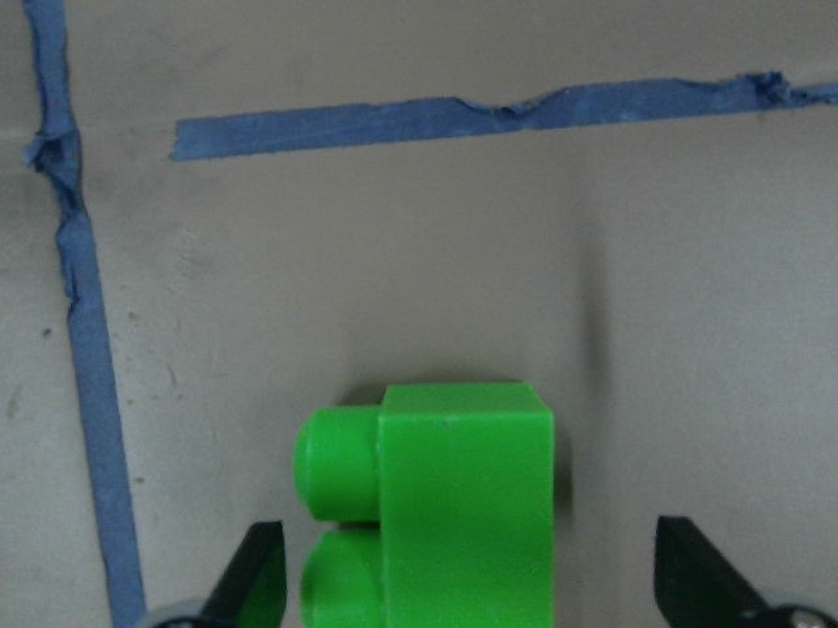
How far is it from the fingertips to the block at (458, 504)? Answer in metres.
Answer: 0.033
